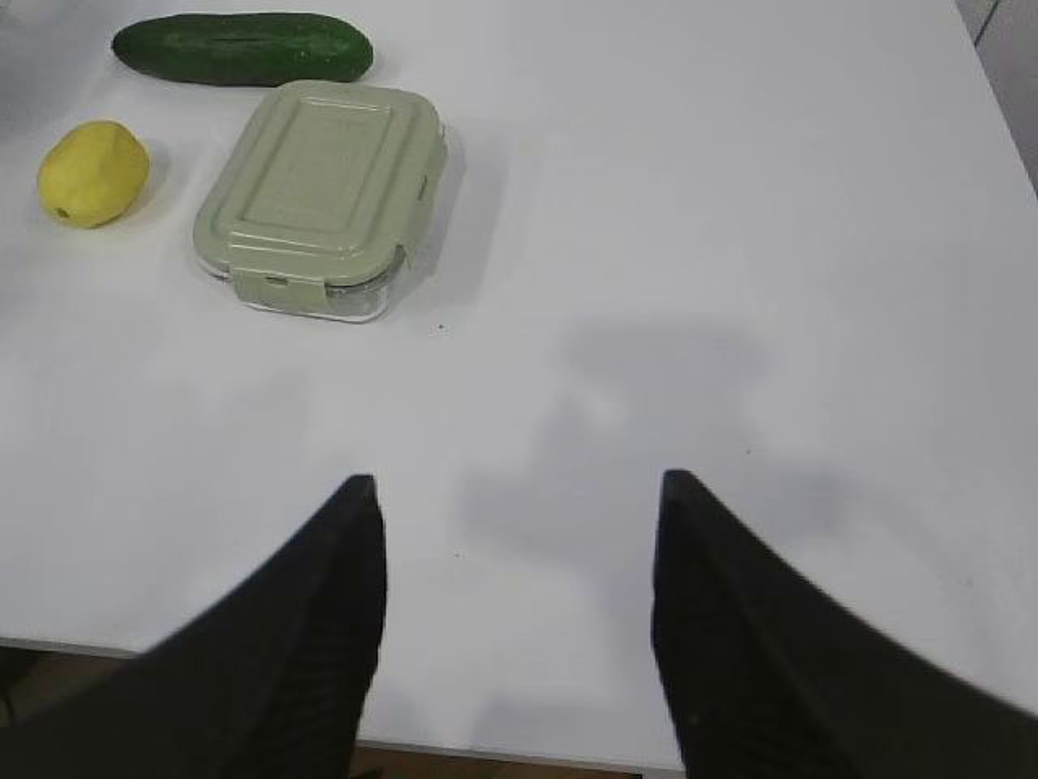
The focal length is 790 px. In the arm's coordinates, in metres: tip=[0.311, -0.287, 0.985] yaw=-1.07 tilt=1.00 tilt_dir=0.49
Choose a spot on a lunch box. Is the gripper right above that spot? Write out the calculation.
Lunch box: at (321, 198)
Going straight down, the gripper lands at: (495, 739)
Gap right in the image ≈ -0.086 m
Gap up in the image ≈ 0.242 m
Image right, in the arm's axes = (cos(yaw), sin(yaw)) = (cos(-1.07), sin(-1.07)) = (0.480, -0.877)
Image up, in the arm's axes = (-sin(yaw), cos(yaw)) = (0.877, 0.480)
Move = gap right × image right + gap up × image up = -0.086 × (0.480, -0.877) + 0.242 × (0.877, 0.480) = (0.171, 0.192) m
New position = tip + move = (0.311, -0.287) + (0.171, 0.192) = (0.482, -0.095) m
Distance to move = √(0.171² + 0.192²) = 0.257 m
Lined up (within 0.02 m)? 0.257 ≥ 0.02, so no
